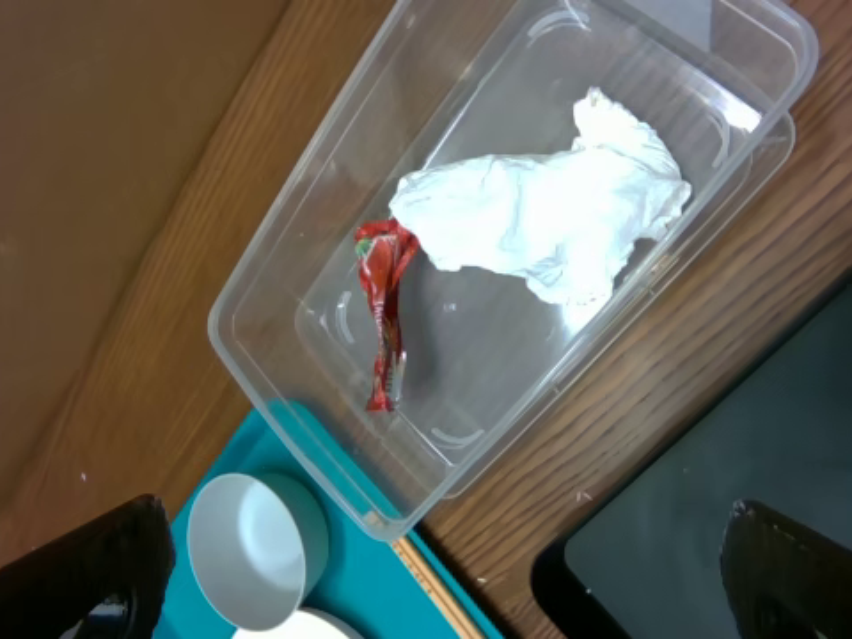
### To shrink the gap between the white tissue and the red wrapper, which way in the picture should the white tissue be slid, left or right? Answer in JSON.
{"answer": "left"}

### Suppose a grasp at the current spot misses the red wrapper. Seen from the camera, which side of the empty grasp is the red wrapper on, right or left? Answer in JSON.
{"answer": "left"}

### If this image were spun half a turn, would the gripper appear right of the white tissue? Answer in JSON.
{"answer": "yes"}

